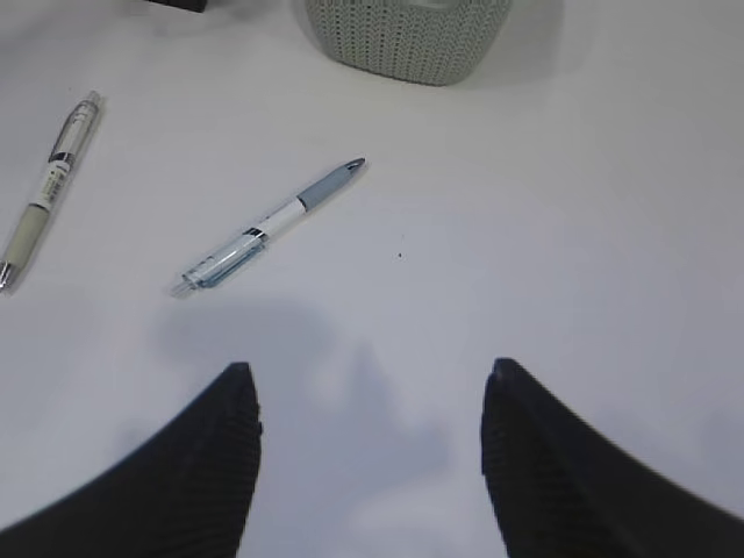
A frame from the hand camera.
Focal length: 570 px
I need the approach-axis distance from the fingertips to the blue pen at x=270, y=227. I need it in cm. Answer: around 22.4 centimetres
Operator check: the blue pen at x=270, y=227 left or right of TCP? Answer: left
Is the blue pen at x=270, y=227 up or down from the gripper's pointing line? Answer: down
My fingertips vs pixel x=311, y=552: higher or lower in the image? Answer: higher
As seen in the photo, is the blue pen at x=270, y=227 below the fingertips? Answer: no
